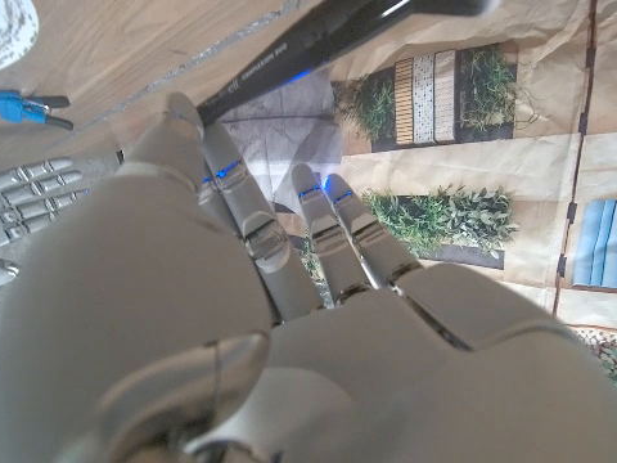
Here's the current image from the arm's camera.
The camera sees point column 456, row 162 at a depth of 18in.
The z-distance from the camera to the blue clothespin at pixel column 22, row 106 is 12in.
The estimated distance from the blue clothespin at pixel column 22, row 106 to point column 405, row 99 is 20in.
